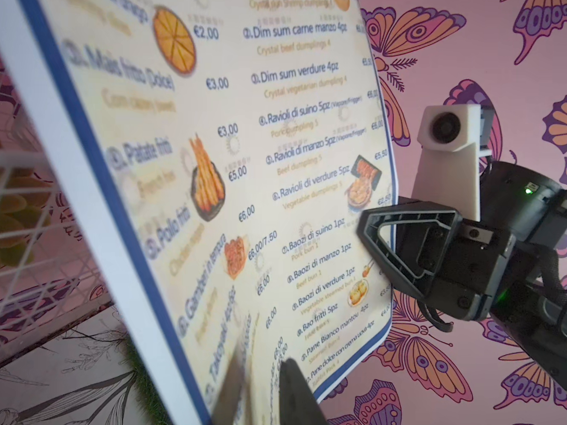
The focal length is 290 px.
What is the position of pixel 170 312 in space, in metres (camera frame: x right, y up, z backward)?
(-0.026, -0.022, -0.064)

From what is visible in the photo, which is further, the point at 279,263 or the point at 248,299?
the point at 279,263

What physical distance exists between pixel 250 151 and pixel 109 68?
67 mm

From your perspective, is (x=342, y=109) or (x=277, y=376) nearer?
(x=277, y=376)

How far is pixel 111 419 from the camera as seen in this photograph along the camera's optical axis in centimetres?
38.8

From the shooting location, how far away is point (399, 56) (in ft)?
1.801

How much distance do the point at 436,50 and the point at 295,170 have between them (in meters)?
0.534

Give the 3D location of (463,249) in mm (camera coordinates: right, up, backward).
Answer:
(129, -25, -225)

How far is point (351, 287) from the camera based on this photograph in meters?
0.194

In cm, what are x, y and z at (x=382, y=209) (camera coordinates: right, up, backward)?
(6.3, 0.2, -19.7)

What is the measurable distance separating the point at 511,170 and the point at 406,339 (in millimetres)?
410

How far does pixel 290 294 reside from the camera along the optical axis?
0.493 ft

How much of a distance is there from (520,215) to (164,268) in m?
0.299

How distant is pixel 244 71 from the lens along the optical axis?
0.117m

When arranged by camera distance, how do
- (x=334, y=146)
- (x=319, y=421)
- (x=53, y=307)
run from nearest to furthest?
(x=319, y=421), (x=334, y=146), (x=53, y=307)

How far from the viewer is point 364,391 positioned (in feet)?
1.997

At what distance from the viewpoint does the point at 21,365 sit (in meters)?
0.357

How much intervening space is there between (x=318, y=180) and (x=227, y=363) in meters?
0.099

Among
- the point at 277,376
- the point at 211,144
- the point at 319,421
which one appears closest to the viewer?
the point at 319,421

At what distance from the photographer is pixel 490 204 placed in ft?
0.896

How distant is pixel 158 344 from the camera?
0.196ft

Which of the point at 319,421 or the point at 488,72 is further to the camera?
the point at 488,72

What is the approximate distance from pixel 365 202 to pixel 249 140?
98mm
